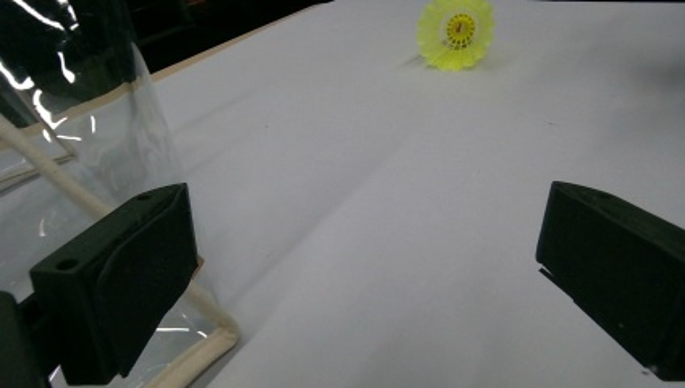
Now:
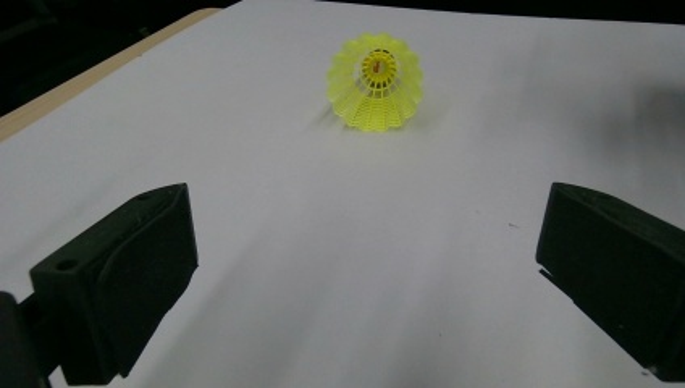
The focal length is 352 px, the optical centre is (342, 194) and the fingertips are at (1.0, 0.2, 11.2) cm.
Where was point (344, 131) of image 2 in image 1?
[426, 69]
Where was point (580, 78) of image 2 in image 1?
[647, 42]
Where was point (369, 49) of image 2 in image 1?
[454, 12]
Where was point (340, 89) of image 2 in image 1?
[427, 38]
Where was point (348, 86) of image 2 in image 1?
[434, 37]
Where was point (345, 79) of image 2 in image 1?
[432, 32]
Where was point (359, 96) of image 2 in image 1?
[442, 48]
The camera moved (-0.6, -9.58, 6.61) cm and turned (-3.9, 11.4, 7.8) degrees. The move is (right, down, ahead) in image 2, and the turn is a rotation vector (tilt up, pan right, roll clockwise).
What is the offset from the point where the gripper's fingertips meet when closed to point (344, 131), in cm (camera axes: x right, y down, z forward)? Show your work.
In image 1: (426, 69)
Lens distortion: small
Without the rotation = (426, 69) rotated by (3.9, -11.4, -7.8) degrees = (337, 39)
Shift in y = 39 - 131 = -92 px
Pixels from centre = 39 - 194 = -155 px
Depth = (focal length * move down - pixels from centre * move ahead) / shift = (352 * (-9.58) - (-155) * 6.61) / (-92) = (-3372.16 - (-1024.55)) / (-92) = -2347.61 / (-92) = 25.5 cm
Right of the camera = (x - centre x) * depth / focal length = (344 - 342) * 25.5 / 352 = 0.1 cm
Down from the camera = (y - centre y) * depth / focal length = (131 - 194) * 25.5 / 352 = -4.6 cm
Offset = (right, down, depth) - fingertips = (0.1, -4.6, 25.5) - (1.0, 0.2, 11.2) = (-0.9, -4.8, 14.3) cm
Between the fingers? no
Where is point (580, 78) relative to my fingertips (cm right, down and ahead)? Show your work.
In image 1: (647, 42)
Lens distortion: small
Without the rotation = (647, 42) rotated by (3.9, -11.4, -7.8) degrees = (527, 3)
Shift in y = 3 - 78 = -75 px
Pixels from centre = 3 - 194 = -191 px
Depth = (focal length * move down - pixels from centre * move ahead) / shift = (352 * (-9.58) - (-191) * 6.61) / (-75) = (-3372.16 - (-1262.51)) / (-75) = -2109.65 / (-75) = 28.1 cm
Right of the camera: about 19.2 cm
Down from the camera: about -9.4 cm
Offset = (right, down, depth) - fingertips = (19.2, -9.4, 28.1) - (1.0, 0.2, 11.2) = (18.2, -9.6, 16.9) cm
Between the fingers? no
